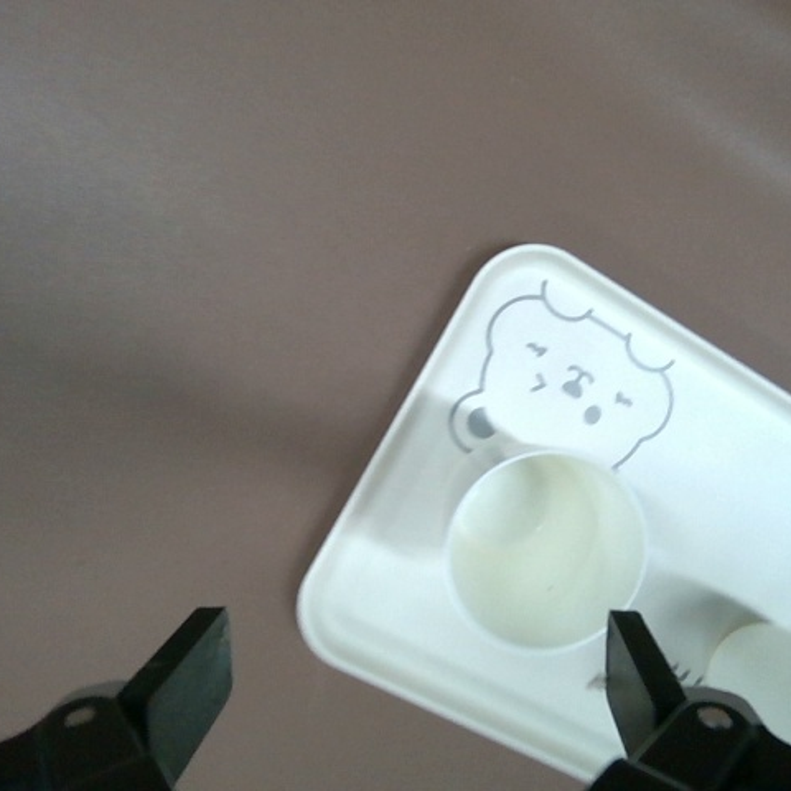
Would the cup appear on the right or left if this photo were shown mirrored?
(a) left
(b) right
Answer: (a) left
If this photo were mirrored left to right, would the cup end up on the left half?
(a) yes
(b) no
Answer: (a) yes
